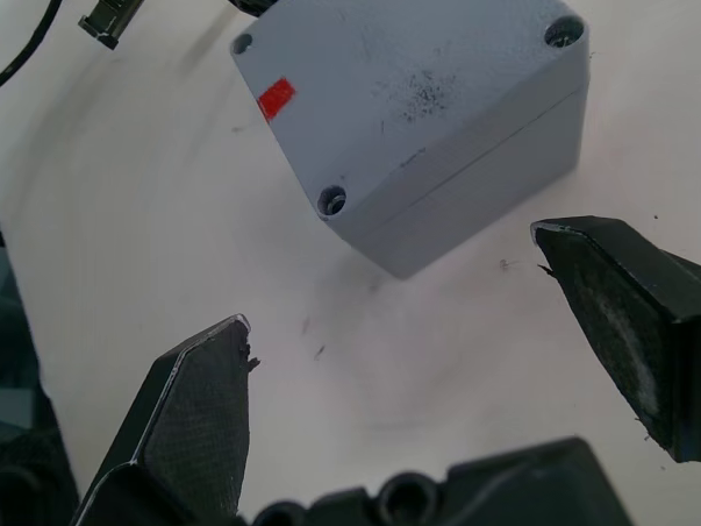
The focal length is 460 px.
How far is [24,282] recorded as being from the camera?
7.88 inches

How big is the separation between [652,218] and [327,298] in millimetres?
104

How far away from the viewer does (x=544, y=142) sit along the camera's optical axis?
0.407 ft

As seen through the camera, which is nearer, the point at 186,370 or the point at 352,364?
the point at 186,370

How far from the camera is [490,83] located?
10.5cm

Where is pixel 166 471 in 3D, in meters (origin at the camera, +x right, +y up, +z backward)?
(-0.027, -0.030, -0.065)

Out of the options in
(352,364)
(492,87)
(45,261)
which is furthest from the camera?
(45,261)

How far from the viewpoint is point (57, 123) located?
0.232m

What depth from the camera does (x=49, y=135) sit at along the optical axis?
9.08 inches

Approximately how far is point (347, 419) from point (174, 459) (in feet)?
0.256

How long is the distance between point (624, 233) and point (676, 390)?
0.027m

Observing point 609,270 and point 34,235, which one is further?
point 34,235

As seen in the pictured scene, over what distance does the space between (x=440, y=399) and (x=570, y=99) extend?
0.291ft

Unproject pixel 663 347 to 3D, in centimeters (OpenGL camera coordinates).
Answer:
(4.4, -1.2, -6.3)

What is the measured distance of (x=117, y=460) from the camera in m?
0.062

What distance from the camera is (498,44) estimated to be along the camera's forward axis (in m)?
0.108

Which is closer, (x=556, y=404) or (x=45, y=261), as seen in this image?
(x=556, y=404)

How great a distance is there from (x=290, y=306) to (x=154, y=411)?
0.091 metres

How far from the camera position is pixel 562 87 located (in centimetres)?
10.8

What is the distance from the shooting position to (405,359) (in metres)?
0.141

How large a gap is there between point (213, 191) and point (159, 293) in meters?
0.047

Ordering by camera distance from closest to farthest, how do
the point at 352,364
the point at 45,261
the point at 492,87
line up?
the point at 492,87
the point at 352,364
the point at 45,261

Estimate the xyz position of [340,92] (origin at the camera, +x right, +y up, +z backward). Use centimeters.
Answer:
(-0.3, 4.3, -11.6)
